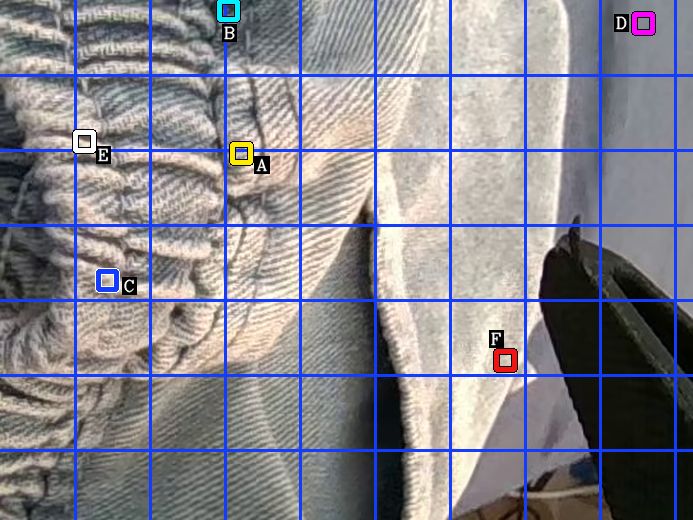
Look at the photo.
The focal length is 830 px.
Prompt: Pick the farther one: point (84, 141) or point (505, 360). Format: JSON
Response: {"value": "point (505, 360)"}

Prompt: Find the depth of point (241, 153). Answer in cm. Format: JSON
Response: {"value_cm": 11.8}

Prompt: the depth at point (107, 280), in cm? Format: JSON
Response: {"value_cm": 10.7}

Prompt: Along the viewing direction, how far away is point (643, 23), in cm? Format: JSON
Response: {"value_cm": 37.0}

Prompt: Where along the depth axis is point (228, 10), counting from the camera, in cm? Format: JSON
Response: {"value_cm": 12.6}

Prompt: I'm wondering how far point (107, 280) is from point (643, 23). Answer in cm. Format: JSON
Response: {"value_cm": 31.8}

